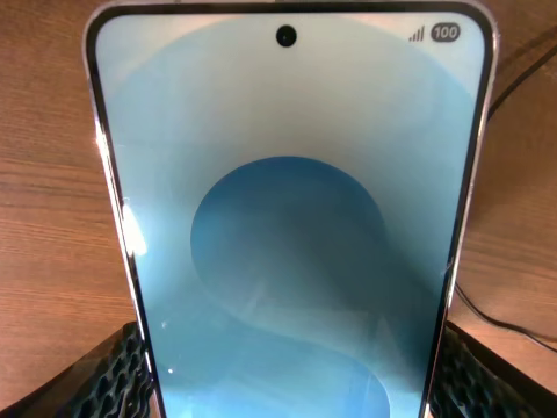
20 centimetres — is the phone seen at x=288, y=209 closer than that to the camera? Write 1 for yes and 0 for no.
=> 1
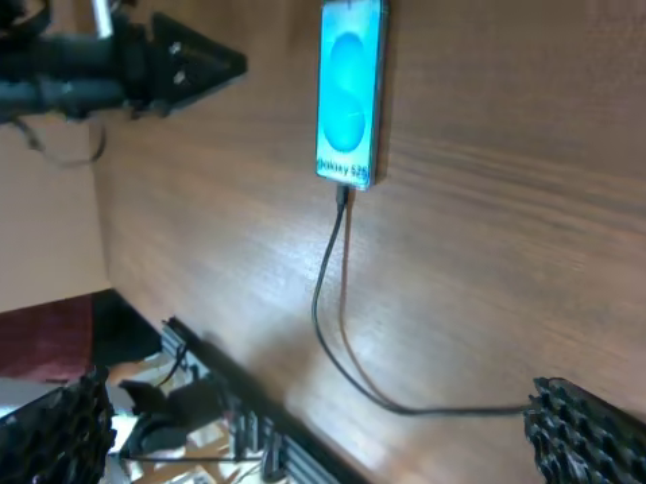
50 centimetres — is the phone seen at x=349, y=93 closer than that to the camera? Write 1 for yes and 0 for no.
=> 1
